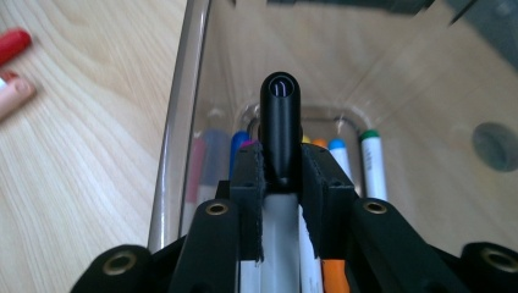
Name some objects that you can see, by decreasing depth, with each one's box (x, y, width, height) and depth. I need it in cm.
clear plastic container: [149, 0, 369, 255]; 26.2 cm
orange marker: [312, 138, 15, 11]; 23.2 cm
blue marker: [228, 131, 22, 47]; 21.8 cm
blue marker: [329, 138, 24, 44]; 21.5 cm

